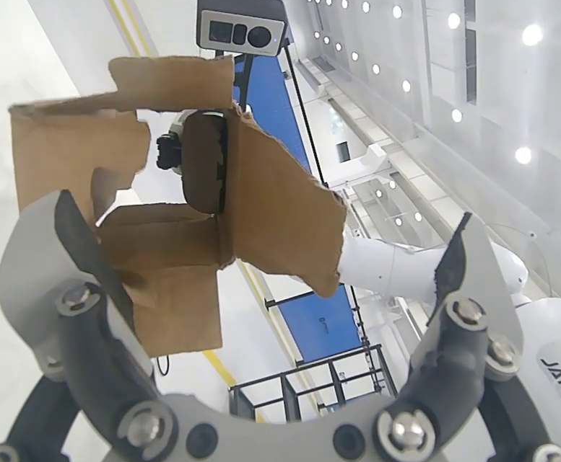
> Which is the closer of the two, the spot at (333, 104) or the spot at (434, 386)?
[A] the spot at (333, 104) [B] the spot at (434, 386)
[B] the spot at (434, 386)
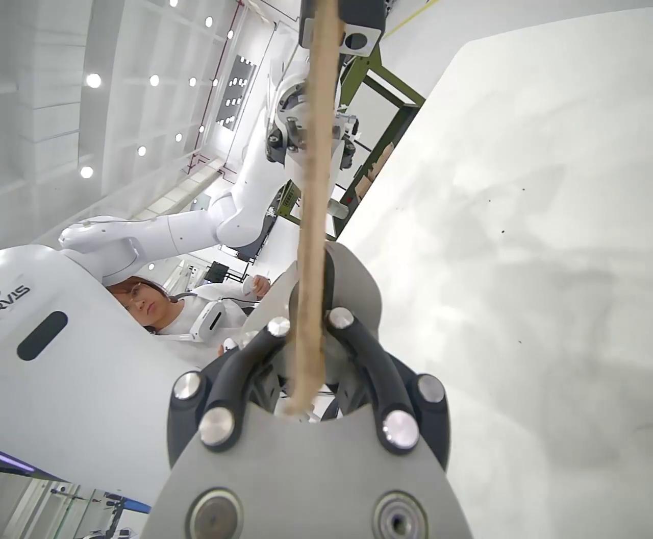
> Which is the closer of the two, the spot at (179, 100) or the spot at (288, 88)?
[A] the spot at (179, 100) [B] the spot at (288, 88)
[B] the spot at (288, 88)
